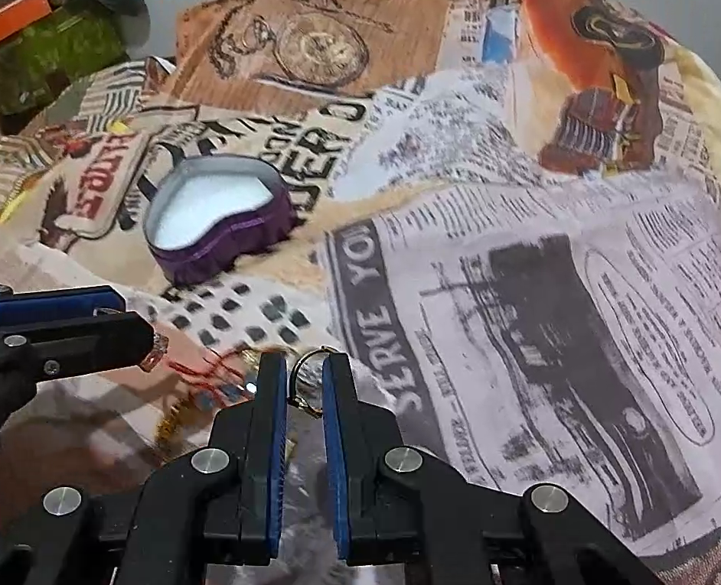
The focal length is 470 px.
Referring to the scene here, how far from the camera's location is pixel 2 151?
0.799 metres

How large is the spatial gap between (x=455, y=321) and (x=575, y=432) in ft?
0.264

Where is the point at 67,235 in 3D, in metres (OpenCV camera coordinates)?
(-0.234, -0.043, 0.326)

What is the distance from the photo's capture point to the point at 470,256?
25.4 centimetres

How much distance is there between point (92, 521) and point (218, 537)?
2.2 centimetres

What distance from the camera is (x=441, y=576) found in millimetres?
57

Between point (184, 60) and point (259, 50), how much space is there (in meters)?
0.105

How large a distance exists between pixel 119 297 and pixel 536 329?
0.633 ft

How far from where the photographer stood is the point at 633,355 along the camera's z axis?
0.722 feet

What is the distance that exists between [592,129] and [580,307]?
26.4 centimetres

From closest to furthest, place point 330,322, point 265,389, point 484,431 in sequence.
point 265,389, point 484,431, point 330,322

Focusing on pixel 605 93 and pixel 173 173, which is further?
pixel 605 93

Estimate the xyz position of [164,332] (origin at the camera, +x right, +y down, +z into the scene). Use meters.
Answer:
(-0.096, 0.021, 0.220)

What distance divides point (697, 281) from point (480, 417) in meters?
0.181

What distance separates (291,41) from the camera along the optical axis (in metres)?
0.572

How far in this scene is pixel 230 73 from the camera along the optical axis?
557 millimetres

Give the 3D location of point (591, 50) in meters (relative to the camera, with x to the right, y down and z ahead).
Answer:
(0.318, -0.307, 0.513)

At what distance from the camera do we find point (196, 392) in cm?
19.7

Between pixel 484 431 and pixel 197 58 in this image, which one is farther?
pixel 197 58

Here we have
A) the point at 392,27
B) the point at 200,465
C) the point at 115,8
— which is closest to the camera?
the point at 200,465

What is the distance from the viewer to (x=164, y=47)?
154.5 cm

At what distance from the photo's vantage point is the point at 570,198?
28.9cm

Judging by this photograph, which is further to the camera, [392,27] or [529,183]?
[392,27]
